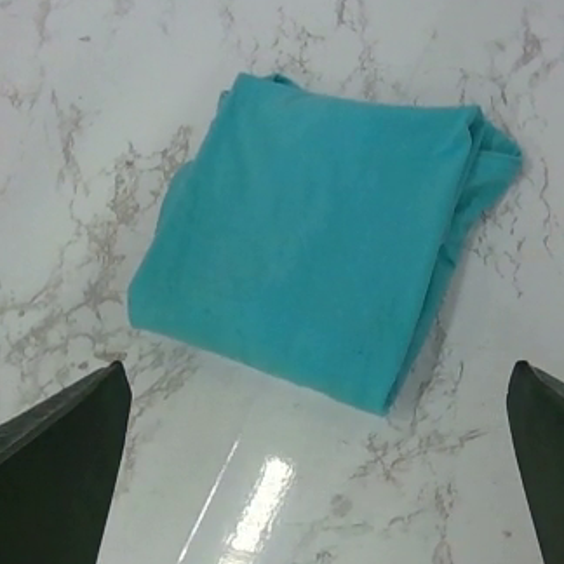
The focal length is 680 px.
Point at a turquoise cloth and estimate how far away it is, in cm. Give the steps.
Position in the image: (317, 220)
Endpoints: (267, 371), (372, 106)
Size in pixels = √((372 - 267)² + (371 - 106)²) = 285 px
Actual size ≈ 18.8 cm
Depth = focal length × actual size / size in pixels = 680 × 18.8 / 285 = 44.9 cm
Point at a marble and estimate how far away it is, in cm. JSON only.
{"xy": [310, 550], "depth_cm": 40.3}
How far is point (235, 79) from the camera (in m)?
0.504
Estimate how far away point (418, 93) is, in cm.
49.0
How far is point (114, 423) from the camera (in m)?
0.140
